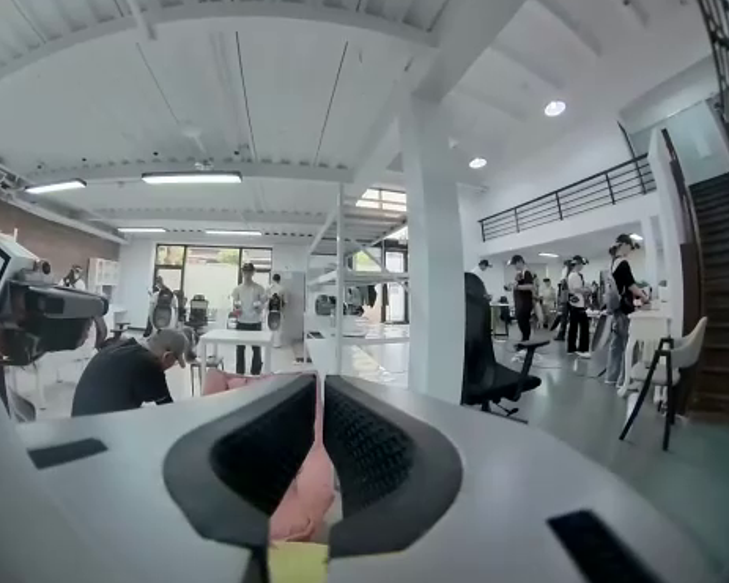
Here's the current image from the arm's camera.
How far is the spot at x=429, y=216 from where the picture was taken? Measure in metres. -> 1.31 m
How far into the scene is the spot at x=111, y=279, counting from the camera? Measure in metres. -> 3.62 m
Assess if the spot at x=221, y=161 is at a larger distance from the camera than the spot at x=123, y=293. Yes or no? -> No
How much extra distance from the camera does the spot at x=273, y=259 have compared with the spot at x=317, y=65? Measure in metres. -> 3.60 m
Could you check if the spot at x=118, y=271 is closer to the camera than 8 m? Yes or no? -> Yes
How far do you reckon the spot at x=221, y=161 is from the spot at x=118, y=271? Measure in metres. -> 4.36 m
